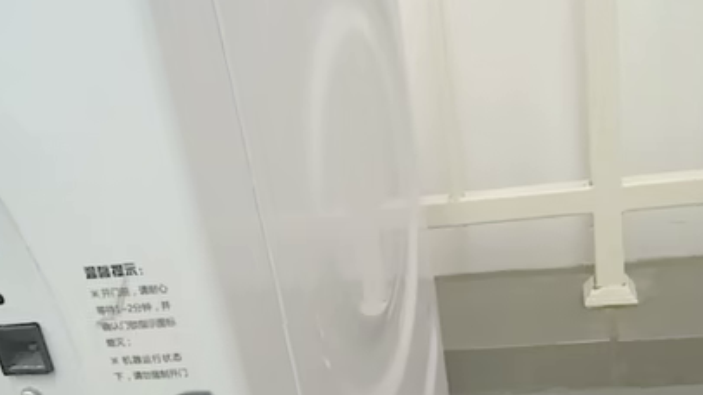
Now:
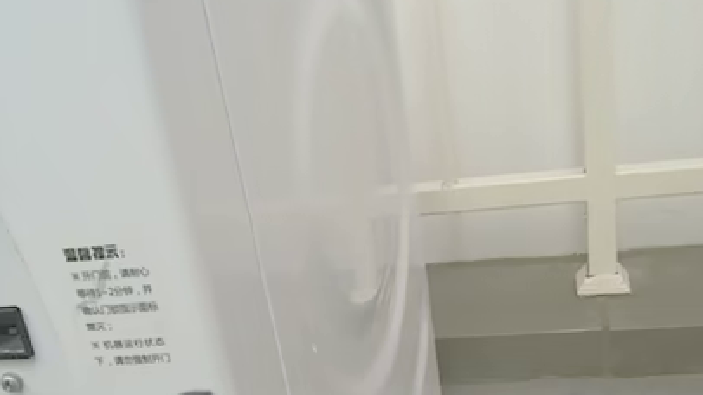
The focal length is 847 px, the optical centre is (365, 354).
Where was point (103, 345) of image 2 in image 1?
[121, 361]
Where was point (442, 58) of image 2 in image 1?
[448, 71]
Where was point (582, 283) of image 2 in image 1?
[589, 294]
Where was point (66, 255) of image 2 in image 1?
[86, 273]
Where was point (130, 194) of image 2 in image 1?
[148, 212]
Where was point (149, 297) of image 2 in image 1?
[167, 313]
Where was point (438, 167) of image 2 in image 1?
[446, 179]
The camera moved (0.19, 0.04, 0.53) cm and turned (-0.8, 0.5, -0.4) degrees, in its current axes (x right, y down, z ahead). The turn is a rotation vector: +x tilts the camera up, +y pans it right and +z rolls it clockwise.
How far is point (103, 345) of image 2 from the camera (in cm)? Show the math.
Same point in image 1: (121, 361)
Lens distortion: small
Without the rotation = (121, 361) rotated by (0.8, -0.5, 0.4) degrees = (113, 347)
Disparity in x = 113 − 103 = 10 px
Pixels from centre = 113 − 365 = -252 px
Depth = (focal length × move right − pixels from centre × move ahead) / disparity = (847 × 0.19 − (-252) × 0.53) / 10 = (160.93 − (-133.56)) / 10 = 294.49 / 10 = 29.4 cm
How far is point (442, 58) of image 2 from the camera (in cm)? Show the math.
Same point in image 1: (448, 71)
Lens distortion: small
Without the rotation = (448, 71) rotated by (0.8, -0.5, 0.4) degrees = (443, 59)
Disparity in x = 443 − 442 = 1 px, too small to triangulate
Depth ≈ 115.5 cm
